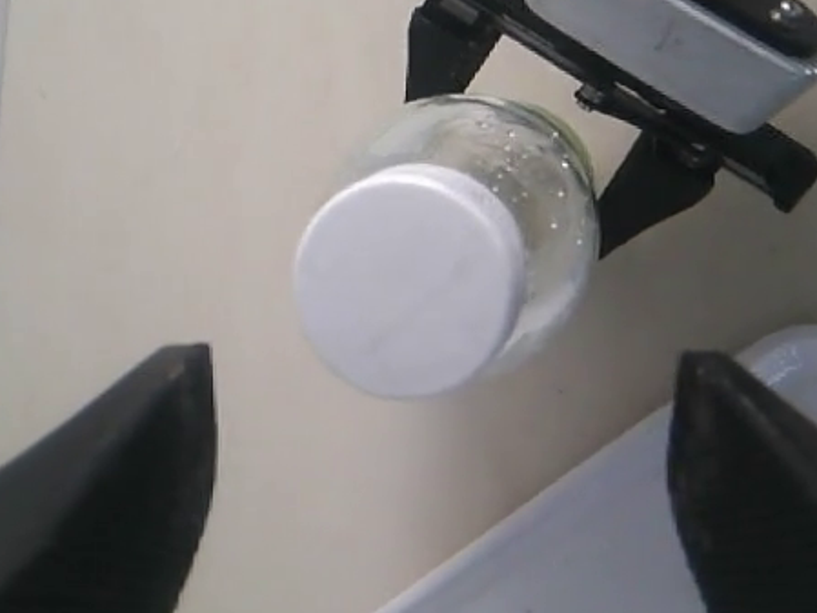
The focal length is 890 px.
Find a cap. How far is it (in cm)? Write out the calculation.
Location: (412, 262)
Edges: (410, 164), (410, 397)
Span in pixels = 397 − 164 = 233 px
Actual span ≈ 3.8 cm
Distance = focal length × actual span ÷ span in pixels = 890 × 3.8 ÷ 233 = 14.5 cm
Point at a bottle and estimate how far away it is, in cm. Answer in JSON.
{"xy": [448, 261], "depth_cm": 14.3}
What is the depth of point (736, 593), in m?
0.098
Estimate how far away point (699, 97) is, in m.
0.215
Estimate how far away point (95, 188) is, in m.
0.441
